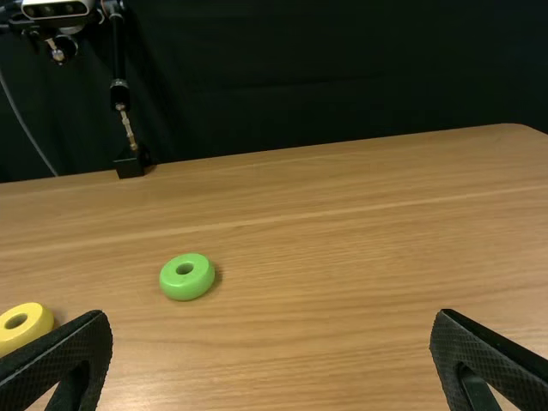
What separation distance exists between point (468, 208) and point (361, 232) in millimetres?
137

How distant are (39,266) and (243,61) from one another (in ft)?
1.605

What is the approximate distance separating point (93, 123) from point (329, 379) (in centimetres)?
68.2

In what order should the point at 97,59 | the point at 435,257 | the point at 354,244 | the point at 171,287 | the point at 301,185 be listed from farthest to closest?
1. the point at 97,59
2. the point at 301,185
3. the point at 354,244
4. the point at 435,257
5. the point at 171,287

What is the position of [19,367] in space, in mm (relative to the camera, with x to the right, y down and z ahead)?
(-49, 31, 63)

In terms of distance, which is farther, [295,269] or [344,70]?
[344,70]

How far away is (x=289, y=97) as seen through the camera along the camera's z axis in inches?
26.74

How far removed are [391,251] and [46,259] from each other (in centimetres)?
40.0

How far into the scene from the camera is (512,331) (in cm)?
25.3

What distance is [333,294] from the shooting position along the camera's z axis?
0.995 feet

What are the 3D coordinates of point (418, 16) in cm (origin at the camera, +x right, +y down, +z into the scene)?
(26.3, -34.4, 60.7)

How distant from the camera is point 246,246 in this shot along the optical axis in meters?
0.378

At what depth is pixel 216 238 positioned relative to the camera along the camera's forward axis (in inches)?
15.60

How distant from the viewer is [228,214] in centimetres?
44.0

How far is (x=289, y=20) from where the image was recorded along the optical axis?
2.001ft

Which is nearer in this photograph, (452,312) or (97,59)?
(452,312)

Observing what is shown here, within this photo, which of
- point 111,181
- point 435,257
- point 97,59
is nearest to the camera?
point 435,257

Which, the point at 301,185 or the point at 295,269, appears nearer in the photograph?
the point at 295,269

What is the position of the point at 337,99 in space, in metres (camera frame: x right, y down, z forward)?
(0.130, -0.217, 0.681)

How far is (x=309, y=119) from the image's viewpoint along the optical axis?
0.702 meters

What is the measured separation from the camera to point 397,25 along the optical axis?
0.614 meters

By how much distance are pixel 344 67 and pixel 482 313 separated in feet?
1.717

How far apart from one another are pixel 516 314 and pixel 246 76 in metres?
0.578
